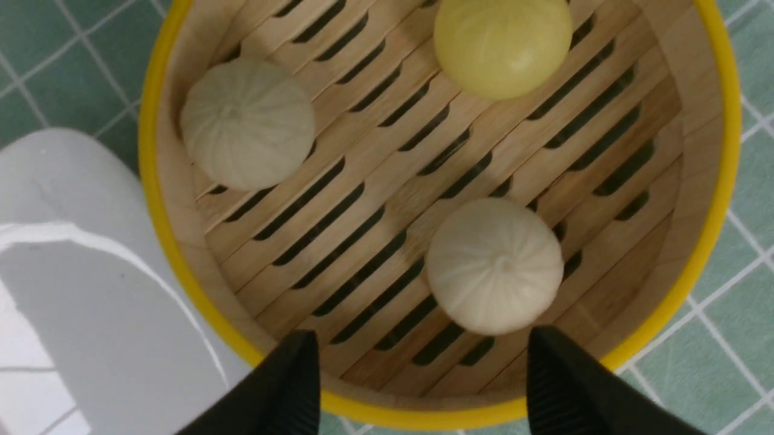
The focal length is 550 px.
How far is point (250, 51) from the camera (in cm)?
24.7
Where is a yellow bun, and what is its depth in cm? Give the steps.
Location: (504, 38)
Endpoints: (436, 49), (568, 49)
Size in the image = 568 - 436 = 132 px
Real size: about 5.3 cm
Distance = focal length * real size / size in the image = 550 * 5.3 / 132 = 22.1 cm
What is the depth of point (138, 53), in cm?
29.4
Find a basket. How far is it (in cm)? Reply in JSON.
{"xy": [608, 150], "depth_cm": 24.0}
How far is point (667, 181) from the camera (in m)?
0.23
